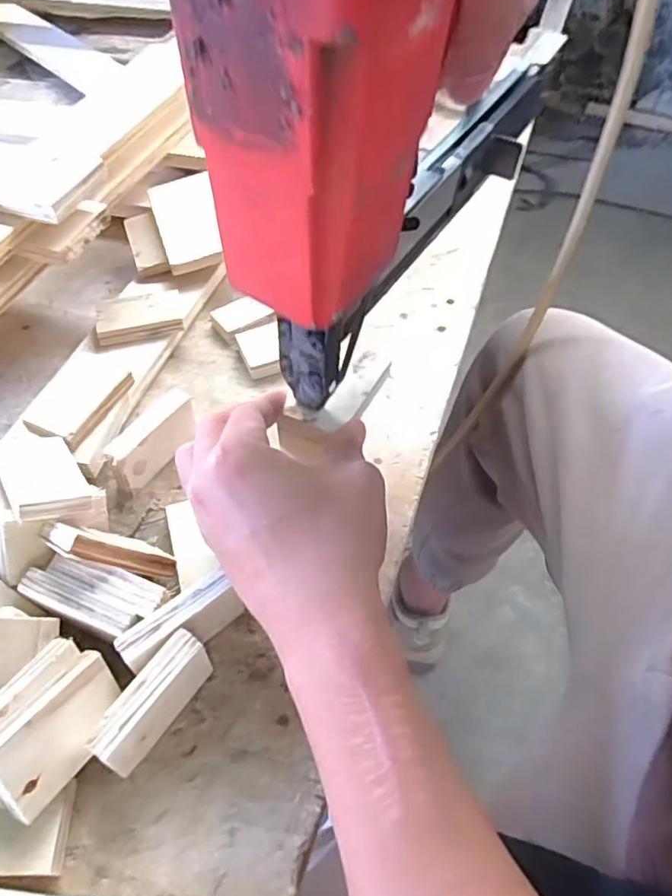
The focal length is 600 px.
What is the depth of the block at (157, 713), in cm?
31.6
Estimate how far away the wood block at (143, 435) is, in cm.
42.1
